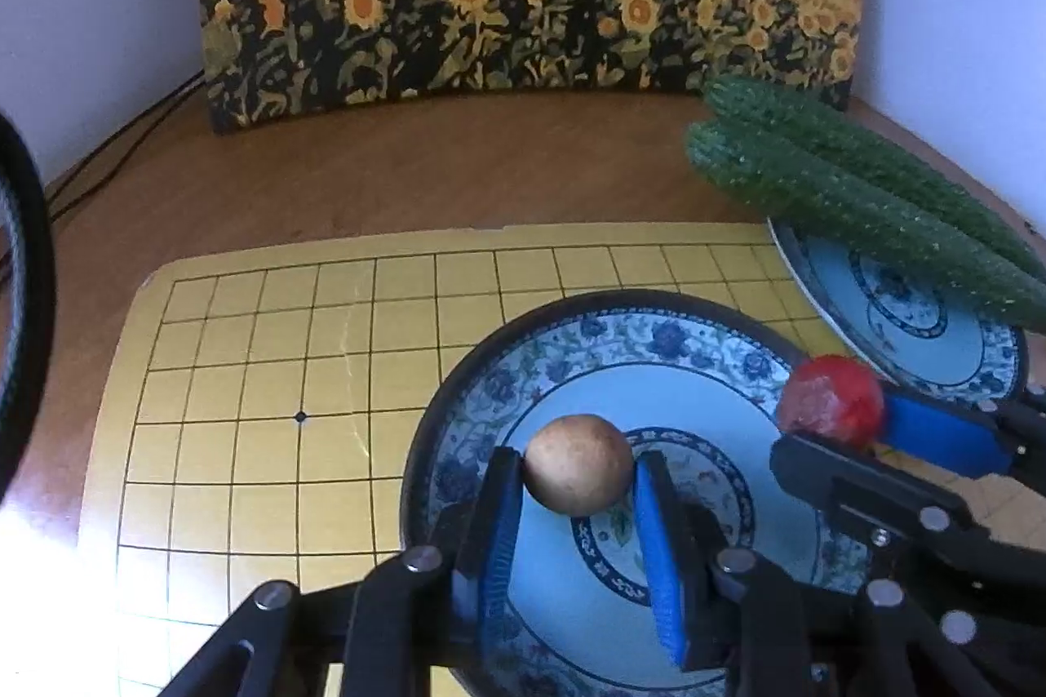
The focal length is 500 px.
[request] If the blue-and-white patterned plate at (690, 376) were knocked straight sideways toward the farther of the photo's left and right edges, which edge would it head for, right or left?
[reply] left
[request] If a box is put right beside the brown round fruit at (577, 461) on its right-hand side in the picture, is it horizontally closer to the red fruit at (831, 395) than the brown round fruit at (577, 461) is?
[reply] yes
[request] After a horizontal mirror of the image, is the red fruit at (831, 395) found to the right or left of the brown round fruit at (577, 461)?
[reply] left
